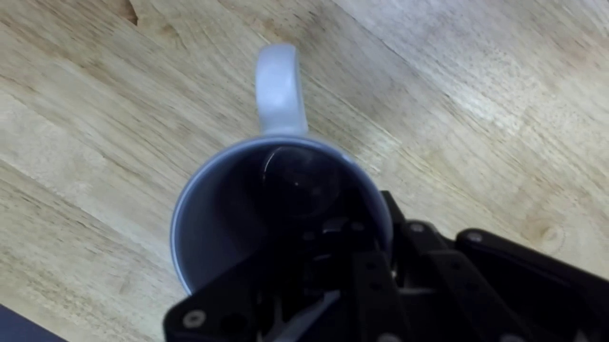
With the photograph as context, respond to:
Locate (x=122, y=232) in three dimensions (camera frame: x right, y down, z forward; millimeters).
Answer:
(-158, 52, 301)

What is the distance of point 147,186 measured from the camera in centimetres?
29.2

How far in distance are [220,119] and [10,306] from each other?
25.9cm

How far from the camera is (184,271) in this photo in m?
0.13

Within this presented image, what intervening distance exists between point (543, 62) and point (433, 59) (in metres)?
0.09

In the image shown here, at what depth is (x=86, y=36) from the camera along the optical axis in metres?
0.26

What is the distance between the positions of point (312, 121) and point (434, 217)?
13.4cm

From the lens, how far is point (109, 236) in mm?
301

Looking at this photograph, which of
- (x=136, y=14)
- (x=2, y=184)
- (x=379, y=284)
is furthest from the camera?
(x=2, y=184)

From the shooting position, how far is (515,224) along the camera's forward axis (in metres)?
0.30

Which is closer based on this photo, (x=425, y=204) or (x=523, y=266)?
(x=523, y=266)

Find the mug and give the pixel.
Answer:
(219, 214)

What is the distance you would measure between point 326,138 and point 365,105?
0.134 ft

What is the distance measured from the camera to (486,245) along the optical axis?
0.376 ft

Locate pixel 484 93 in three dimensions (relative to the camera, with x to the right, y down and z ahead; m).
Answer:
(0.142, -0.064, 0.278)

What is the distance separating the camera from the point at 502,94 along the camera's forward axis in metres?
0.28

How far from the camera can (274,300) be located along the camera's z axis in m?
0.10

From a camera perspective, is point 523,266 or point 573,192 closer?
point 523,266
